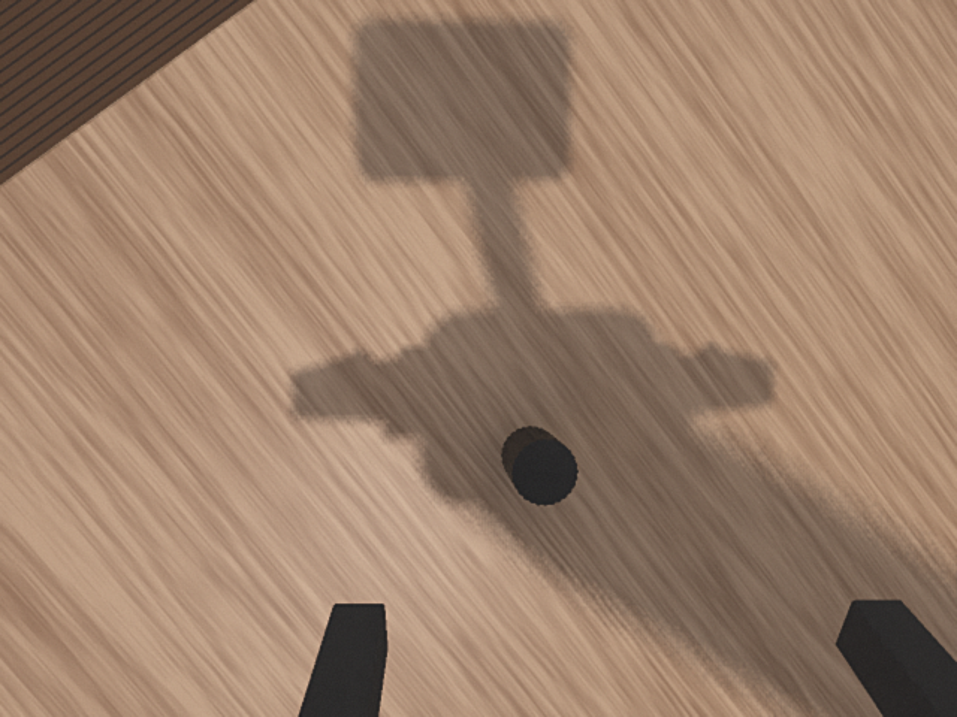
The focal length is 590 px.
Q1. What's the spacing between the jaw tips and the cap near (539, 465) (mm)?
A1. 83 mm.

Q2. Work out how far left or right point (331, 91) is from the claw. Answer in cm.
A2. Looks like 6.4 cm to the left.

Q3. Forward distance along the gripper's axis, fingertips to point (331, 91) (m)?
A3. Roughly 0.143 m ahead of the tips.

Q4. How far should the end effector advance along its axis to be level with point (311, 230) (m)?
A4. Close to 0.126 m.

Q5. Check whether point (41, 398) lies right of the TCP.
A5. No.

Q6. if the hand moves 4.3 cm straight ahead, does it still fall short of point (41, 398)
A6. Yes.

